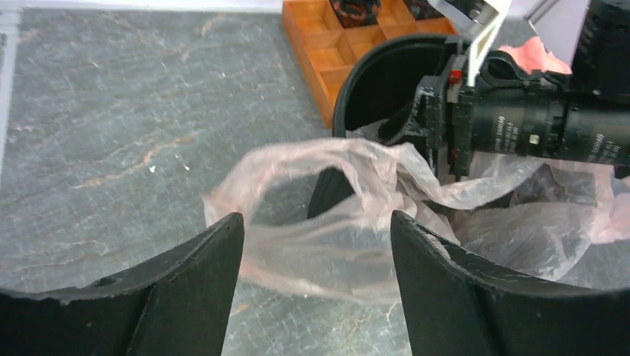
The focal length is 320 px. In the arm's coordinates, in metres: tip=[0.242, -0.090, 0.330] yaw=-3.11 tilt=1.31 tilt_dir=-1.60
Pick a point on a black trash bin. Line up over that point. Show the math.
Black trash bin: at (377, 90)
Where the gripper would land: (269, 286)
Gap right in the picture ≈ 0.085 m
Gap up in the picture ≈ 0.172 m
Picture right, in the arm's axes = (cos(yaw), sin(yaw)) = (cos(-3.11), sin(-3.11)) = (-1.000, -0.032)
Picture up, in the arm's axes = (-sin(yaw), cos(yaw)) = (0.032, -1.000)
Move = gap right * picture right + gap up * picture up = 0.085 * (-1.000, -0.032) + 0.172 * (0.032, -1.000) = (-0.079, -0.175) m
Target = tip + move = (0.242, -0.090) + (-0.079, -0.175) = (0.163, -0.265) m
Length of the move = sqrt((-0.079)^2 + (-0.175)^2) = 0.192 m
Lined up already (within 0.02 m)? 0.192 >= 0.02, so no
